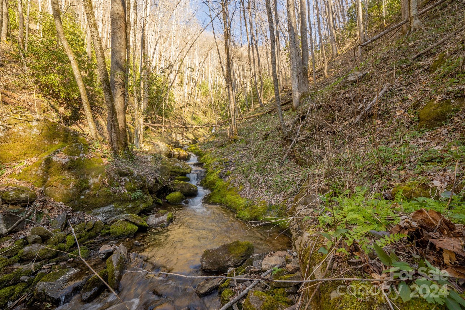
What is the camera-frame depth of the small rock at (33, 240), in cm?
448.4
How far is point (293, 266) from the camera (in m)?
2.91
